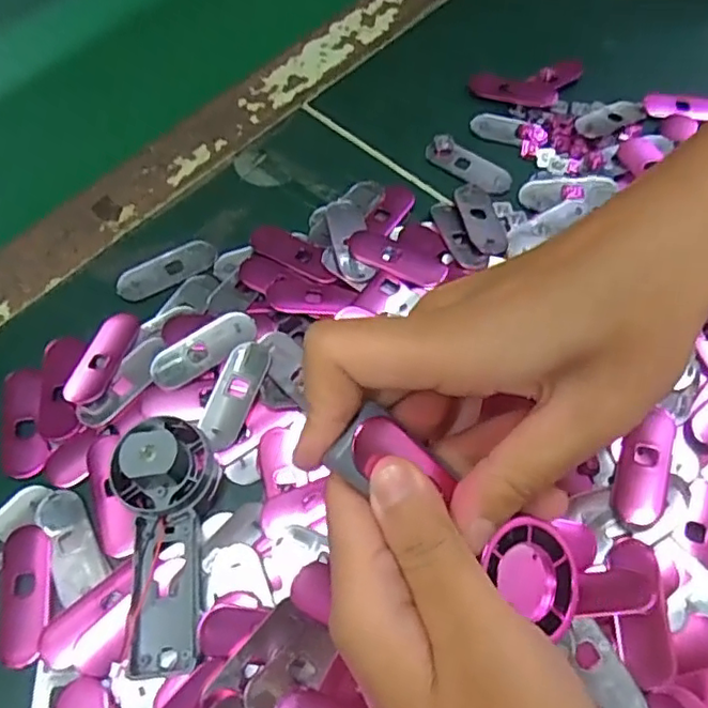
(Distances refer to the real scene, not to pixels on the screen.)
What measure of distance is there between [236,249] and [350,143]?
0.095 m

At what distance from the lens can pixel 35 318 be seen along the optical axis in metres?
0.306

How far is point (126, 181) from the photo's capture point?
13.79 inches

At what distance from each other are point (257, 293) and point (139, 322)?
0.056m

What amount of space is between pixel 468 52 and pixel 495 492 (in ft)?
1.037

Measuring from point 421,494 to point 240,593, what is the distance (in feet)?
0.328

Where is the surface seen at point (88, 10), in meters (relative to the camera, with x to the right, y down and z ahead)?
(-0.261, -0.338, 0.638)

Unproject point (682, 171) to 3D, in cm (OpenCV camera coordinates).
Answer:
(10.7, -5.9, 21.0)

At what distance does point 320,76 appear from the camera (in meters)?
0.385

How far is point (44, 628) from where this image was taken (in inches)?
9.34

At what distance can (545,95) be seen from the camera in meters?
0.371

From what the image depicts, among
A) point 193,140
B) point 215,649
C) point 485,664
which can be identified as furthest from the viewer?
point 193,140

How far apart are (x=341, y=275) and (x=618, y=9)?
28.0cm

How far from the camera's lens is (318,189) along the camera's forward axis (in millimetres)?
344

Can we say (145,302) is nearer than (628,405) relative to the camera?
No

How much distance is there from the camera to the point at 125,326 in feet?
0.987

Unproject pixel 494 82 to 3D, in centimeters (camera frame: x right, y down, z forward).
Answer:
(8.1, -15.6, 37.4)

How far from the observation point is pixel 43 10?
24.49 inches

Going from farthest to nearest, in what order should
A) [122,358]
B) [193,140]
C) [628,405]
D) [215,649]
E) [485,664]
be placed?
[193,140]
[122,358]
[215,649]
[628,405]
[485,664]

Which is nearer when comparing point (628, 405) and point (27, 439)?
point (628, 405)

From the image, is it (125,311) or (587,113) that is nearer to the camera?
(125,311)

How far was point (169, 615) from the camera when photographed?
23.5cm

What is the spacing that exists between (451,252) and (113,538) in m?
0.197
